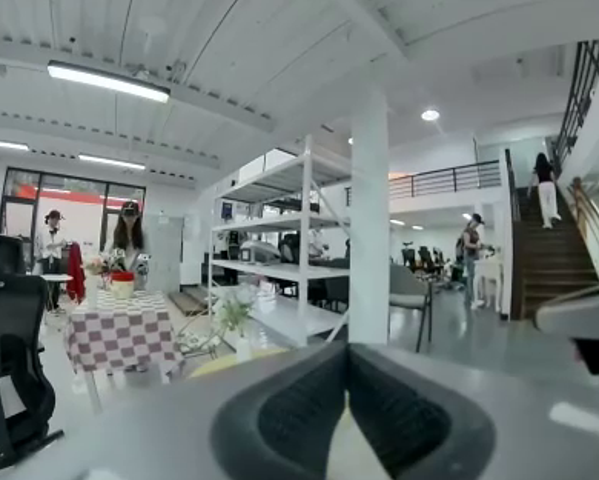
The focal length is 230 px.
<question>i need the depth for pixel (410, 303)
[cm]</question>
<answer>About 178.8 cm.</answer>
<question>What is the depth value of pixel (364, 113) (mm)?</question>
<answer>The camera is 1746 mm from pixel (364, 113).</answer>
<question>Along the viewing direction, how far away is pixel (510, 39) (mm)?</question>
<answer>Looks like 839 mm.</answer>
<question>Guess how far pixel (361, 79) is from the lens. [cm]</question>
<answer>The depth is 178.5 cm.</answer>
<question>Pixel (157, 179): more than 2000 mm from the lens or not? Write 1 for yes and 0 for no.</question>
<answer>1</answer>
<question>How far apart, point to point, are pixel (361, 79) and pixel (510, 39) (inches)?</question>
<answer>About 50.0 in apart.</answer>
